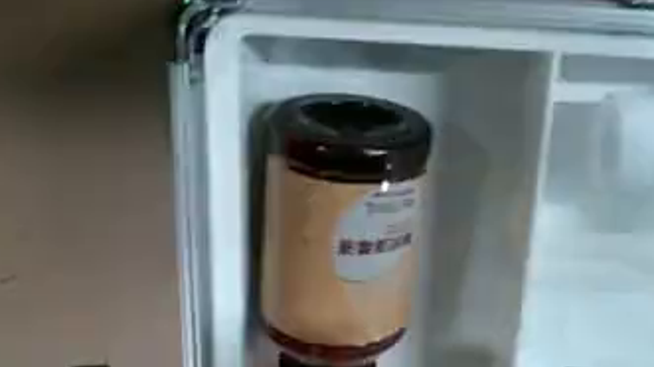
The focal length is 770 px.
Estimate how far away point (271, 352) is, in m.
0.231
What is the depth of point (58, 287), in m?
0.347
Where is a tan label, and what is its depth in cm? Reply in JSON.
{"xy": [342, 241], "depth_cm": 19.7}
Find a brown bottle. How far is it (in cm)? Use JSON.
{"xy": [346, 166], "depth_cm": 19.2}
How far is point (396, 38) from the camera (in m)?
0.185
